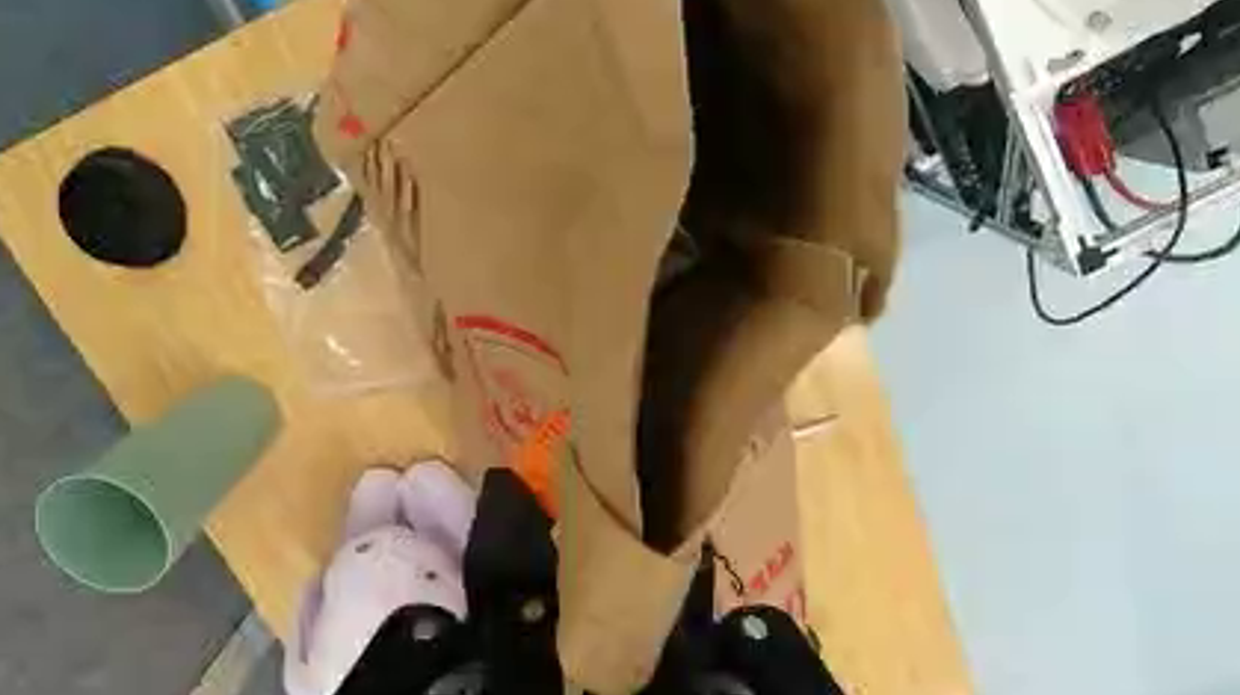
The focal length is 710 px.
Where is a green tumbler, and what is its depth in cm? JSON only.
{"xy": [116, 519], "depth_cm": 49.1}
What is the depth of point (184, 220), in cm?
53.8
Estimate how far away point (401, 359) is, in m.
0.566
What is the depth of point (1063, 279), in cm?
118.9
